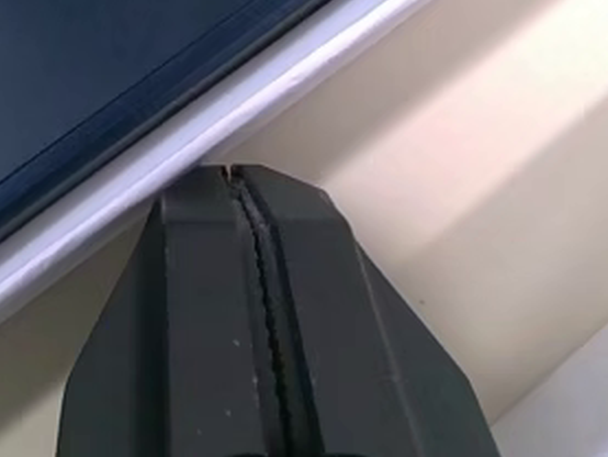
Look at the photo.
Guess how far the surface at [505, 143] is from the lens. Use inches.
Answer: 4.8 in
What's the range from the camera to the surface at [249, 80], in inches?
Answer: 3.7 in
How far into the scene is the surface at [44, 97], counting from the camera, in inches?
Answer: 3.3 in
